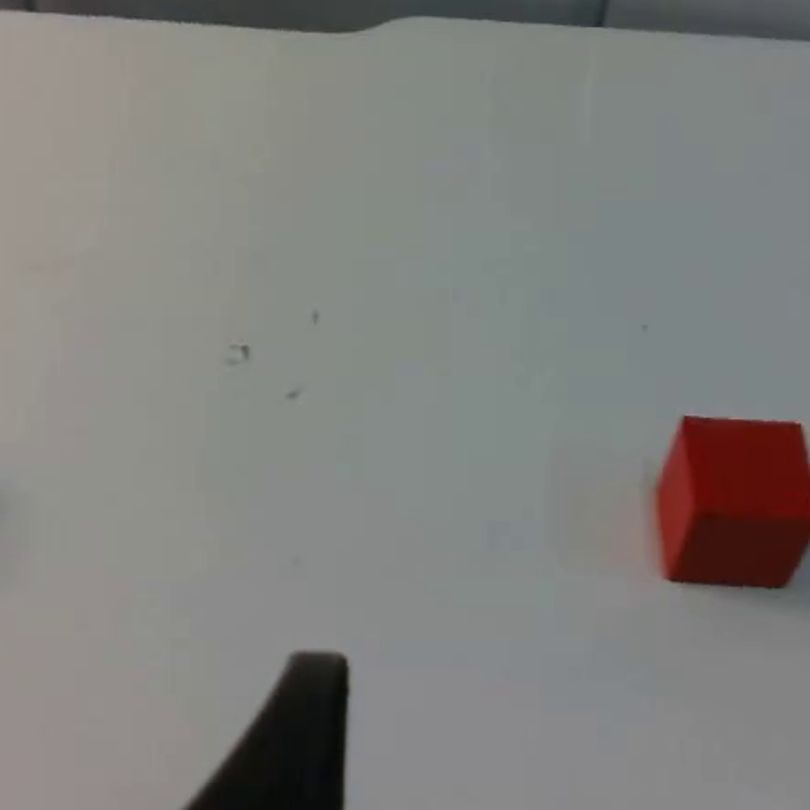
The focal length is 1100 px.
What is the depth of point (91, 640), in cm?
44.0
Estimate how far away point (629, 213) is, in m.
0.631
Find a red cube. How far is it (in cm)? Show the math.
Pixel: (740, 500)
Edges: (735, 586), (743, 421)
Apparent span = √((743 − 735)² + (586 − 421)²) = 165 px
Physical span ≈ 6.9 cm
Distance = focal length × physical span / apparent span = 1100 × 6.9 / 165 = 46.0 cm
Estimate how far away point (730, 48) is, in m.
0.751
